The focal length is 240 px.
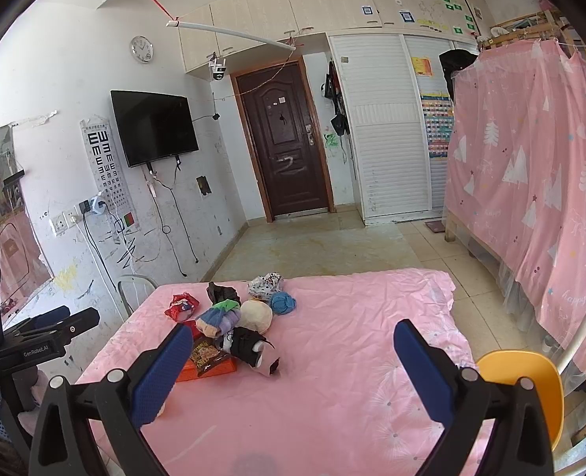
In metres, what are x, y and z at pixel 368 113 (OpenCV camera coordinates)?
(0.705, -1.184, 1.982)

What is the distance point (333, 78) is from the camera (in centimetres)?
190.0

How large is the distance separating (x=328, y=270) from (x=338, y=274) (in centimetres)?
10.1

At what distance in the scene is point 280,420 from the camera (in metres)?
0.19

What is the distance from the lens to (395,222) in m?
2.36

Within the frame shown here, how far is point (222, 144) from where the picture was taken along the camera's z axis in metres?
2.71

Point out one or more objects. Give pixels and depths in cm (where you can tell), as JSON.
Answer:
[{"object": "orange box", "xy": [211, 371]}, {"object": "yellow chair", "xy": [550, 395]}, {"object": "red wrapper", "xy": [183, 305], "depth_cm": 38.4}]

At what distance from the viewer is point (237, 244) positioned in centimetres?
269.2

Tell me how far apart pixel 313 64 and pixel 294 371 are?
9.852ft

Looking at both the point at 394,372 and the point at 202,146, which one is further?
the point at 202,146

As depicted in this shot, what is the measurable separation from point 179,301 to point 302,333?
9.44 inches

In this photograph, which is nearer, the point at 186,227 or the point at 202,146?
the point at 186,227

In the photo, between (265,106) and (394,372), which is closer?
(394,372)

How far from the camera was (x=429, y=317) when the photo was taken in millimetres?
266

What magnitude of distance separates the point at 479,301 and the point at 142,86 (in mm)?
2725

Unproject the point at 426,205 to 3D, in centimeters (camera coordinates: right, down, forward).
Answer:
(140.7, -37.1, 227.3)

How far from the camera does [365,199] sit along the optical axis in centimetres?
235.9

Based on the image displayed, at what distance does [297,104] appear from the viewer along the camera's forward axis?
101.91 inches
